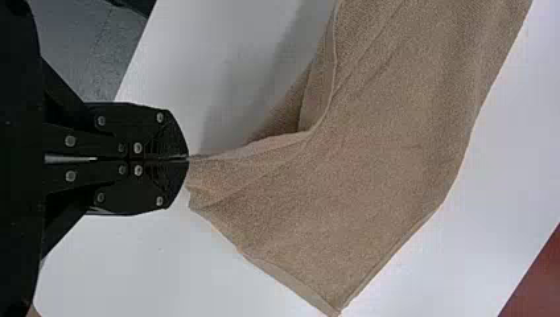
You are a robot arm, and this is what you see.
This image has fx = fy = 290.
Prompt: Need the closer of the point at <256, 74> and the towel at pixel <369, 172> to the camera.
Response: the point at <256, 74>

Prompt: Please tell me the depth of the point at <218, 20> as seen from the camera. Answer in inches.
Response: about 9.6 in

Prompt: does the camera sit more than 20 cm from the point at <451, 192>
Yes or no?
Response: yes

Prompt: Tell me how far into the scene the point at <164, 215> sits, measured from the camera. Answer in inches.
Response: about 10.8 in

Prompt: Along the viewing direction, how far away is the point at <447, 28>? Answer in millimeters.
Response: about 292 mm

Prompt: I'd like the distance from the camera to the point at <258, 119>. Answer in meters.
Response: about 0.273 m

